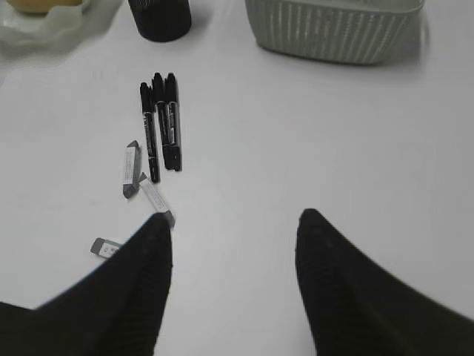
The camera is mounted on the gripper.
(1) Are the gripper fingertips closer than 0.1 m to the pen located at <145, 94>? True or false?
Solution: False
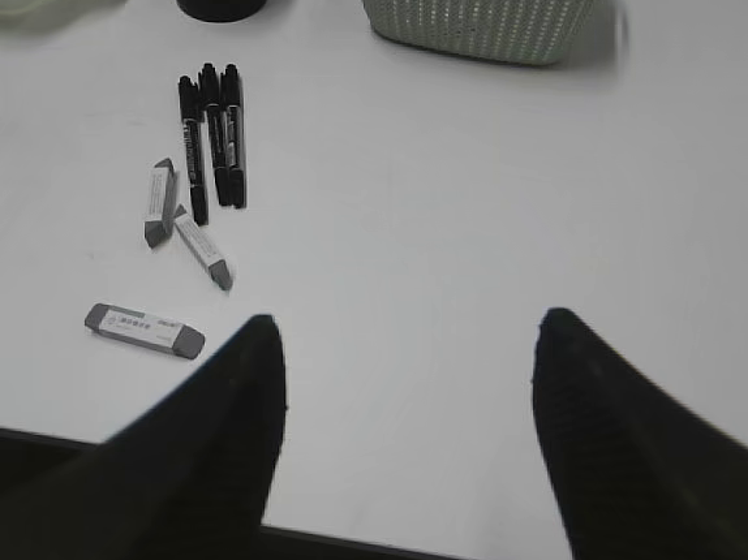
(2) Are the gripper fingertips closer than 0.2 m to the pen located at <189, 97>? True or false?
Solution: False
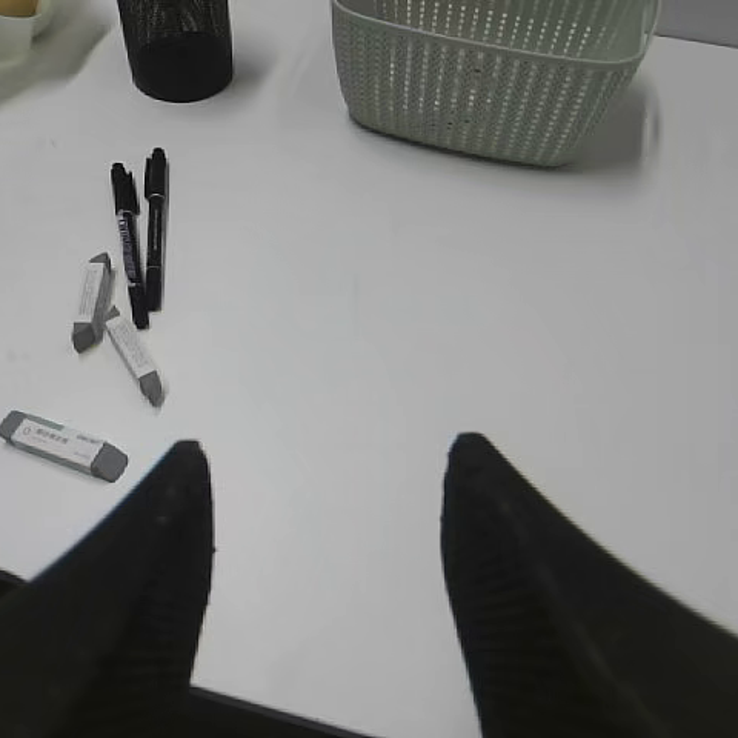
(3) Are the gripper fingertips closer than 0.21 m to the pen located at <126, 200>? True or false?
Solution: False
